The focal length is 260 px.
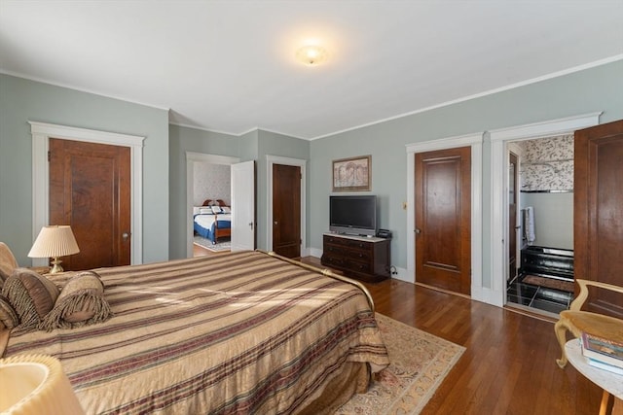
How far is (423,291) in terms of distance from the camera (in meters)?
3.69

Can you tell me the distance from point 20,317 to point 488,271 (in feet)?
13.7

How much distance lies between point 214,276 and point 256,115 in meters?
2.87

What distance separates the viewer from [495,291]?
3.20 meters

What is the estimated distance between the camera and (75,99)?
3.06 meters

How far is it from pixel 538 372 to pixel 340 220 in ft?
10.6

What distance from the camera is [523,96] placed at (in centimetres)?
297

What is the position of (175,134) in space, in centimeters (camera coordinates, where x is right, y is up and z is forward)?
(-233, 126, 445)

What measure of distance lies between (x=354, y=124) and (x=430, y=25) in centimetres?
270

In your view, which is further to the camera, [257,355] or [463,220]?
[463,220]

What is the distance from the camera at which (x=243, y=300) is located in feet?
5.14

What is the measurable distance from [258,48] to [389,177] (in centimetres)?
285

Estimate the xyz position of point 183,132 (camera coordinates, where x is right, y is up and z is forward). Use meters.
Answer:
(-2.24, 1.31, 4.54)

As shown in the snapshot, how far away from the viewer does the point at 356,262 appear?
166 inches

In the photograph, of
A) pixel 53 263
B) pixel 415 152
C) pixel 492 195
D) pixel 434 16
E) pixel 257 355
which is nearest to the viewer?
pixel 257 355

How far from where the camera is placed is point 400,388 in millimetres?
1832

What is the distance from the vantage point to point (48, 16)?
190 centimetres

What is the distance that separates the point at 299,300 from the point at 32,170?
11.0ft

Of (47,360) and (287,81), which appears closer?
(47,360)

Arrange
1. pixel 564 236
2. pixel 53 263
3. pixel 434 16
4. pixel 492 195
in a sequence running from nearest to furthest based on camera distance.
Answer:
pixel 434 16 < pixel 53 263 < pixel 492 195 < pixel 564 236

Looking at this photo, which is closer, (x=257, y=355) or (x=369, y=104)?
(x=257, y=355)

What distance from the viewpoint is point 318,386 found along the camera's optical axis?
1421 millimetres

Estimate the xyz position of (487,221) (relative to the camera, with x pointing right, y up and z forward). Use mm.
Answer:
(2228, -173, 3279)
